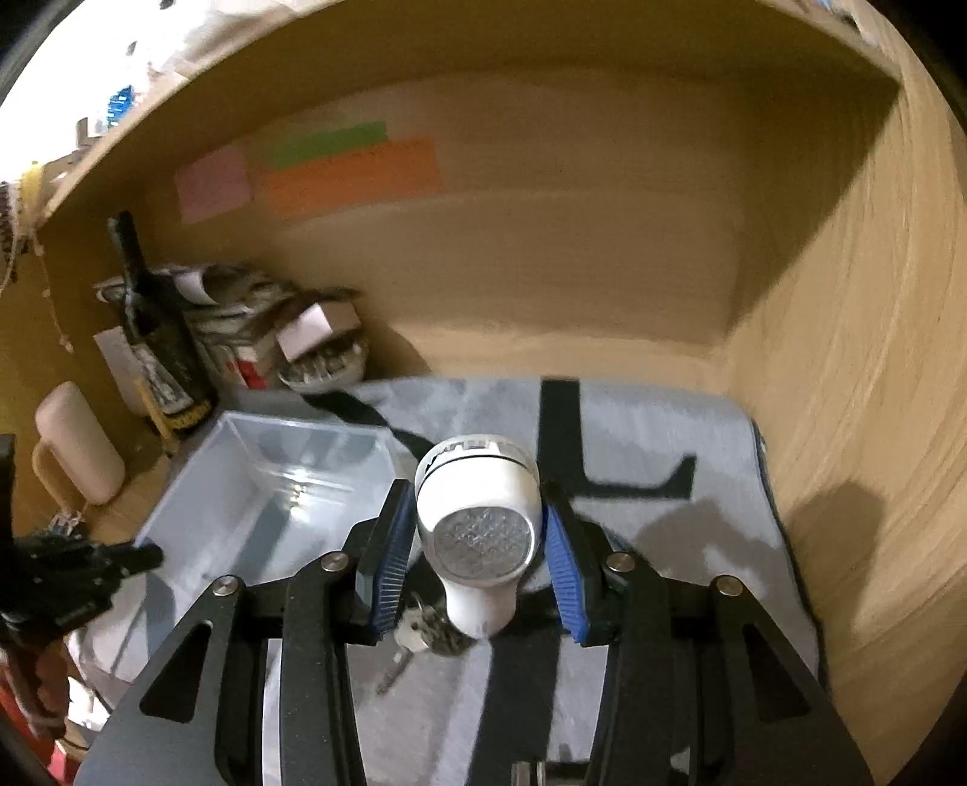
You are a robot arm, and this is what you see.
In three-dimensional space, how far apart are the keys at column 422, row 629 and the white lint shaver at column 480, row 519?
15.5 cm
Find the depth of the white lint shaver.
It's 10.4 cm away.
Before the grasp: does the white lint shaver fit within a 6 cm grip aperture? (yes/no)
Yes
Give me the range from the camera to the keys.
The keys sit about 20.5 cm away.
